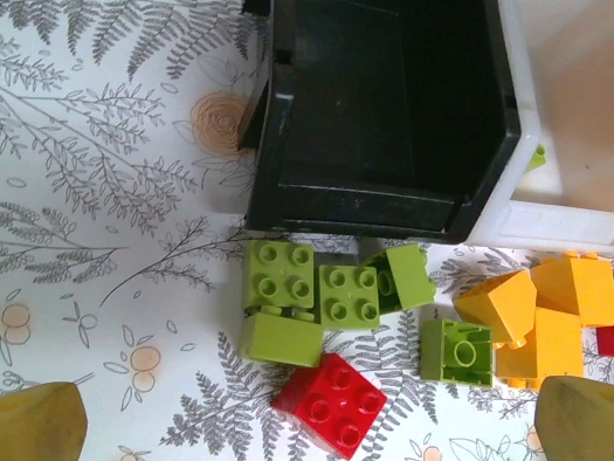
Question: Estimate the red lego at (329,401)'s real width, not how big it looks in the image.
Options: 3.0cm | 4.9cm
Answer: 3.0cm

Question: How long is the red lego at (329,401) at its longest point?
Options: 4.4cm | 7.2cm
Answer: 4.4cm

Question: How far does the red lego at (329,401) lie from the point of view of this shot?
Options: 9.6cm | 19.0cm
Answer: 19.0cm

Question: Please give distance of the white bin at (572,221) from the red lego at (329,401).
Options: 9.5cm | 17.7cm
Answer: 17.7cm

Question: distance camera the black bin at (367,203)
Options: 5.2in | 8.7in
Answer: 8.7in

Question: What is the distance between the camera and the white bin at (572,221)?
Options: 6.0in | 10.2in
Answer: 10.2in

